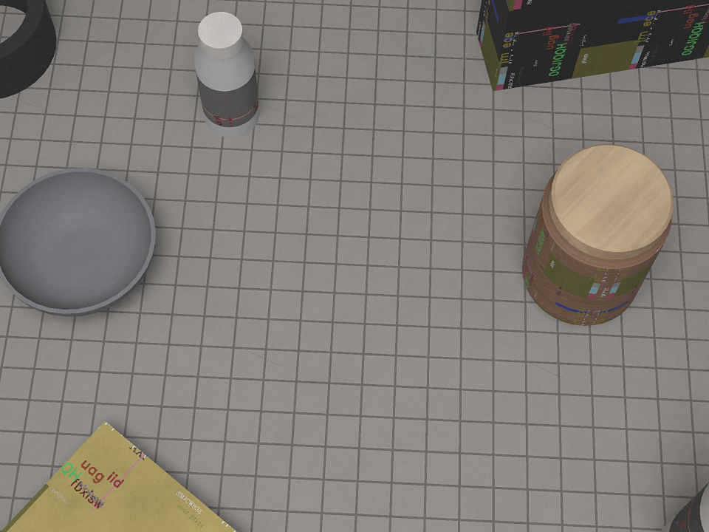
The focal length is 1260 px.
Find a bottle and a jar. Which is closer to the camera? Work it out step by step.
Bottle: pixel (226, 76), depth: about 87.6 cm
Jar: pixel (597, 233), depth: about 78.3 cm
Depths: 78.3 < 87.6
Closer: jar
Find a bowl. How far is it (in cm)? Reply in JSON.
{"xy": [75, 241], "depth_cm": 90.5}
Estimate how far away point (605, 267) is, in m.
0.80
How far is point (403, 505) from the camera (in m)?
0.83
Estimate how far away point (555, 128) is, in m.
0.95
